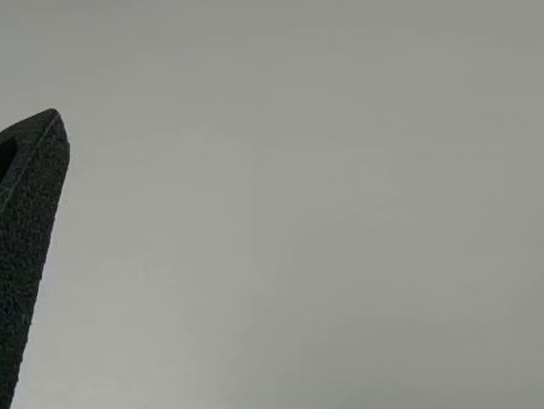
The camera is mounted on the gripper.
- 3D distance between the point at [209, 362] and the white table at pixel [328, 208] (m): 0.079
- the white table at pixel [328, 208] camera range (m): 0.304
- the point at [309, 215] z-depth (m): 0.303
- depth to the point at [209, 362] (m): 0.260
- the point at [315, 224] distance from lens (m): 0.299
